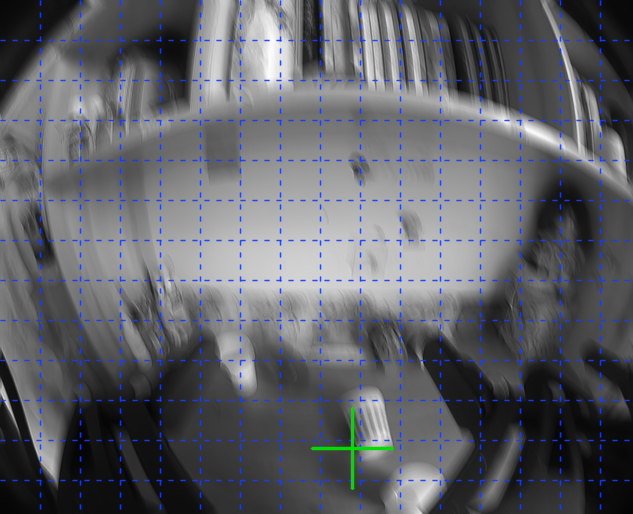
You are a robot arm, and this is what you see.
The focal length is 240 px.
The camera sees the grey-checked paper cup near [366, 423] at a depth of 0.301 m.
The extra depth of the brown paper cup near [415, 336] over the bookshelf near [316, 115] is 0.293 m.
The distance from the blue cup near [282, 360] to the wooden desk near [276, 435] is 0.149 m.
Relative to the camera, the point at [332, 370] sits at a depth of 0.482 m.
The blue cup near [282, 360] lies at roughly 0.440 m from the camera.
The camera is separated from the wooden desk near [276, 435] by 0.335 m.
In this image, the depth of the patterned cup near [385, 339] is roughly 0.478 m.
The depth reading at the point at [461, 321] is 0.559 m.
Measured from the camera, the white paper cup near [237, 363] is 0.390 m away.
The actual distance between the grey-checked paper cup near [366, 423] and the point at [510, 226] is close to 0.539 m.
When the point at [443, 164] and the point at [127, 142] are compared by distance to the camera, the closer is the point at [127, 142].
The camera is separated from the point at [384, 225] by 0.490 m.
